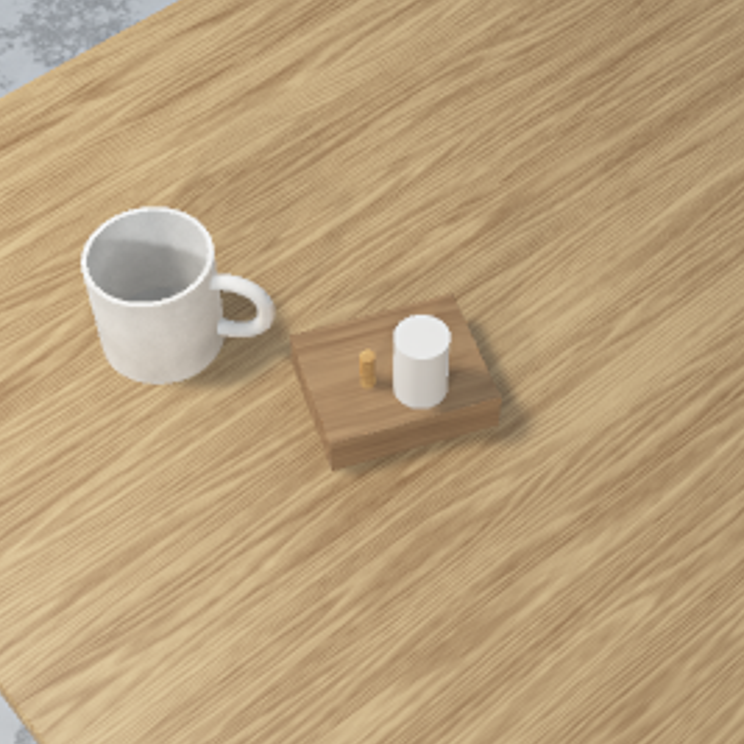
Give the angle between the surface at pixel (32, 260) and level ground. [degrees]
0°.

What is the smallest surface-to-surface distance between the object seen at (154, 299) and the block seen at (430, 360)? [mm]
13 mm.

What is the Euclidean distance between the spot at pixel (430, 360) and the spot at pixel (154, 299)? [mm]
214 mm.

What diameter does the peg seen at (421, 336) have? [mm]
32 mm.

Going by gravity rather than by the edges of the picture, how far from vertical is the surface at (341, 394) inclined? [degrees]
90°.

